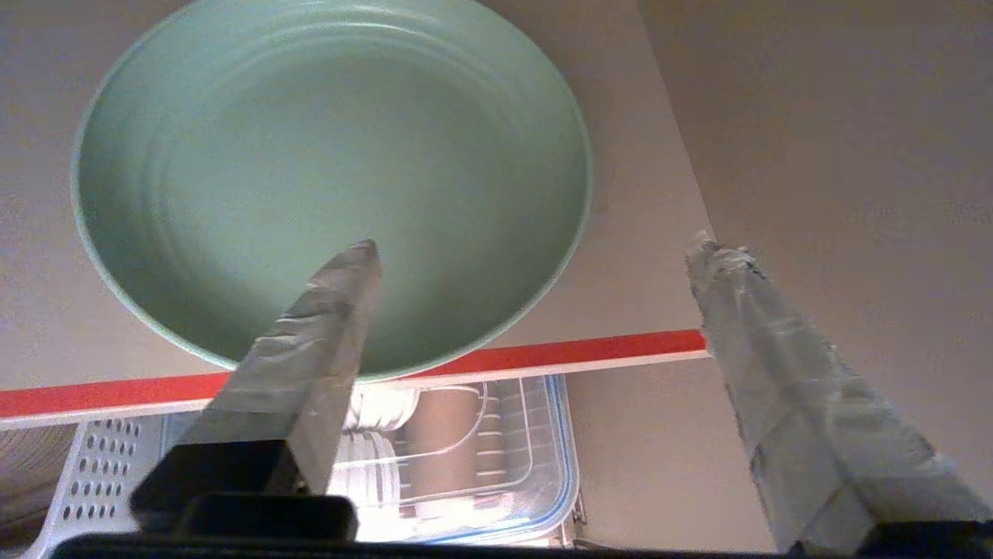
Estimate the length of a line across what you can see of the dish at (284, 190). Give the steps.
True span ≈ 19.7 cm
Endpoints: (71, 190), (590, 190)
Span in the image = 590 - 71 = 519 px
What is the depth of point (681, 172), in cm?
25.5
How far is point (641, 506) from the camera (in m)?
0.339
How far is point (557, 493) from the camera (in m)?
0.368
